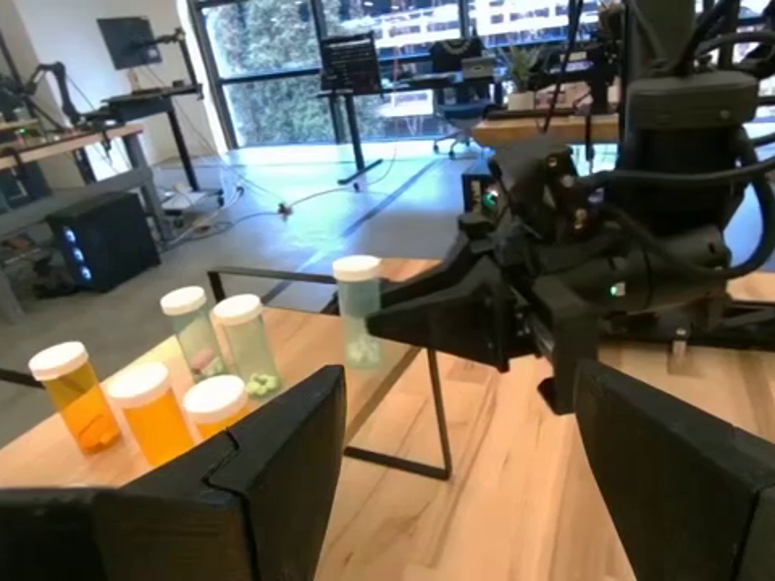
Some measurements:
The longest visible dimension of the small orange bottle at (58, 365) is 0.07 metres.
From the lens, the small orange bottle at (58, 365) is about 0.28 metres away.
